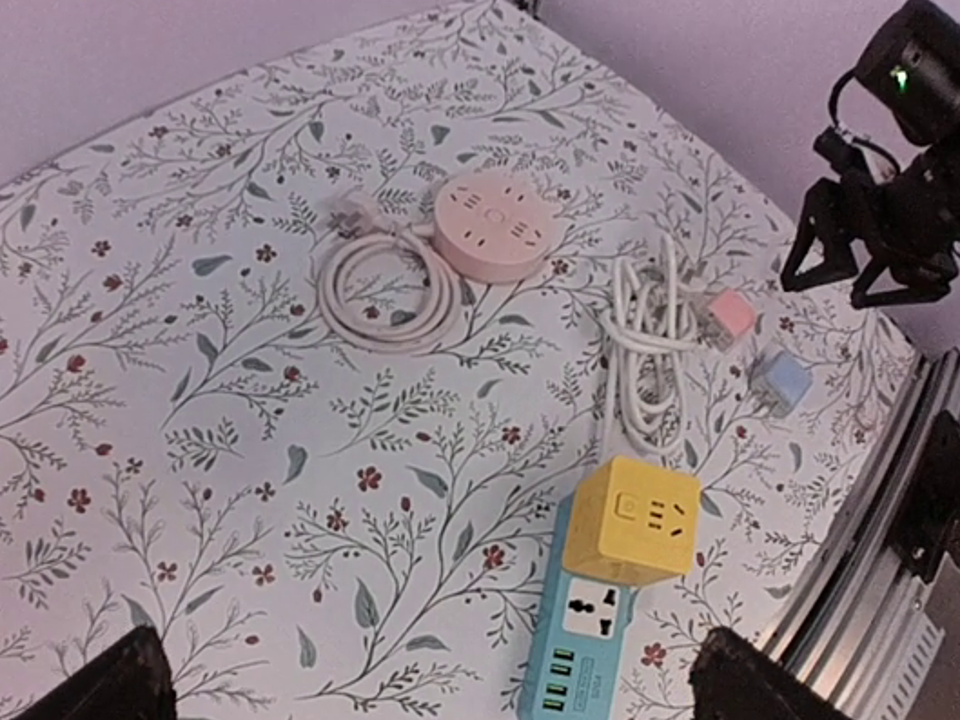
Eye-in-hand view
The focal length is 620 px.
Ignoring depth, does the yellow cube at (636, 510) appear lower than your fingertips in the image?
no

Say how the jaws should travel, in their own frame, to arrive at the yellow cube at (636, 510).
right 11.1 cm / down 12.4 cm / forward 19.2 cm

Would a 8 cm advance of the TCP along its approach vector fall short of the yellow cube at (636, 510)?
yes

